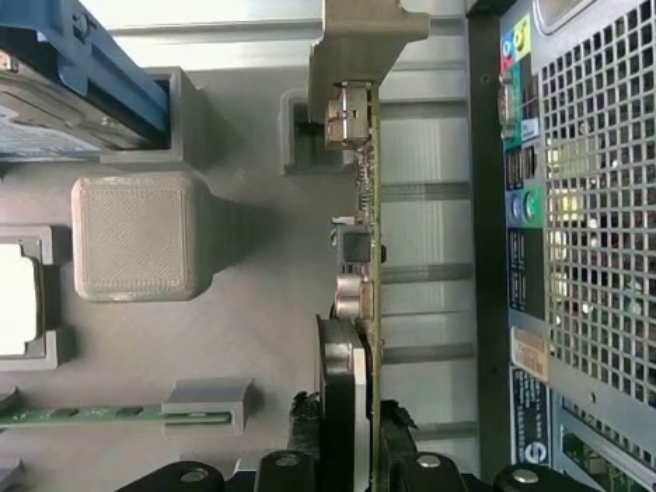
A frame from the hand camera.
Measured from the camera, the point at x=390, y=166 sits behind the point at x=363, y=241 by 122 millimeters.
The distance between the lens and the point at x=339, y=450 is 137 millimeters.
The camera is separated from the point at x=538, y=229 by 223 millimeters.
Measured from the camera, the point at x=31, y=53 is 119 millimeters away.
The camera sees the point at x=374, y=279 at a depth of 143 millimeters.
